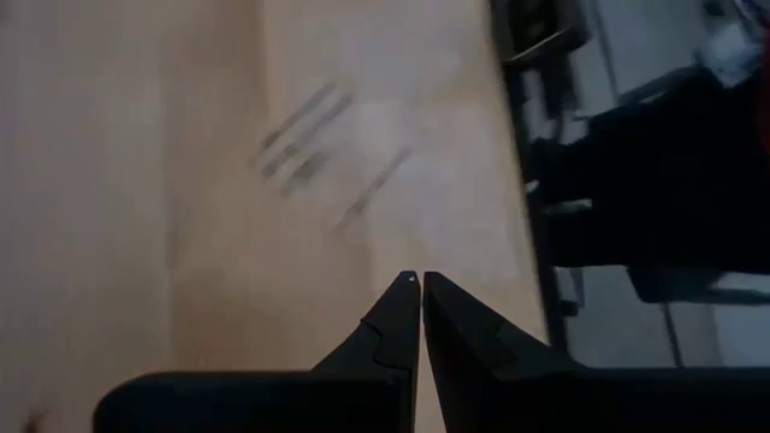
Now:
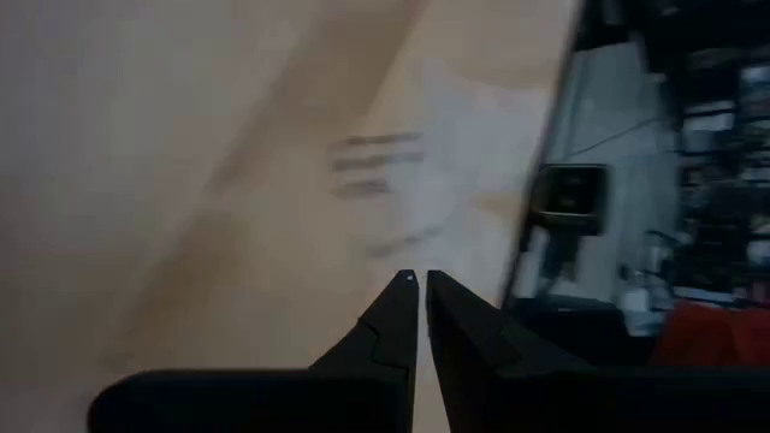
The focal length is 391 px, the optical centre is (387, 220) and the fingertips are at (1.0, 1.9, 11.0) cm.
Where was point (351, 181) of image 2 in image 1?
[289, 174]
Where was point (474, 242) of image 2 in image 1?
[460, 144]
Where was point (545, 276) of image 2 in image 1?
[550, 118]
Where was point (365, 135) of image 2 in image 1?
[278, 123]
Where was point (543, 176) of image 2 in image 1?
[500, 13]
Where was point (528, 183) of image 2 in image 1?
[487, 30]
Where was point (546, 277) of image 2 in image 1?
[552, 118]
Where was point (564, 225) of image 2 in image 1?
[545, 52]
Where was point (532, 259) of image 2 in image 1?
[533, 106]
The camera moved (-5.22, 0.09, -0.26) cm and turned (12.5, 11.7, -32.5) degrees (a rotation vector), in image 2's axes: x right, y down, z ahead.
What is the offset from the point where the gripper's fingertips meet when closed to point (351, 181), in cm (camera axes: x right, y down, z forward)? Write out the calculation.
Same point in image 1: (289, 174)
Lens distortion: small
With the camera's turn undone = (289, 174) rotated by (-12.5, -11.7, 32.5) degrees = (224, 184)
Parallax in x = 224 − 351 = -127 px
Pixels from centre = 224 − 387 = -163 px
Depth = (focal length × move right − pixels from centre × move ahead) / parallax = (391 × (-5.22) − (-163) × (-0.26)) / (-127) = (-2041.02 − 42.38) / (-127) = -2083.4 / (-127) = 16.4 cm
Right of the camera = (x − centre x) × depth / focal length = (351 − 387) × 16.4 / 391 = -1.5 cm
Down from the camera = (y − centre y) × depth / focal length = (181 − 220) × 16.4 / 391 = -1.6 cm
Offset = (right, down, depth) − fingertips = (-1.5, -1.6, 16.4) − (1.0, 1.9, 11.0) = (-2.5, -3.5, 5.4) cm
Between the fingers? no
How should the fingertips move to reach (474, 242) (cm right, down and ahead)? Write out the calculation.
Same point in image 1: (460, 144)
Lens distortion: small
With the camera's turn undone = (460, 144) rotated by (-12.5, -11.7, 32.5) degrees = (388, 254)
Parallax in x = 388 − 474 = -86 px
Pixels from centre = 388 − 387 = 1 px
Depth = (focal length × move right − pixels from centre × move ahead) / parallax = (391 × (-5.22) − 1 × (-0.26)) / (-86) = (-2041.02 − (-0.26)) / (-86) = -2040.76 / (-86) = 23.7 cm
Right of the camera = (x − centre x) × depth / focal length = (474 − 387) × 23.7 / 391 = 5.3 cm
Down from the camera = (y − centre y) × depth / focal length = (242 − 220) × 23.7 / 391 = 1.3 cm
Offset = (right, down, depth) − fingertips = (5.3, 1.3, 23.7) − (1.0, 1.9, 11.0) = (4.3, -0.6, 12.7) cm
Between the fingers? no
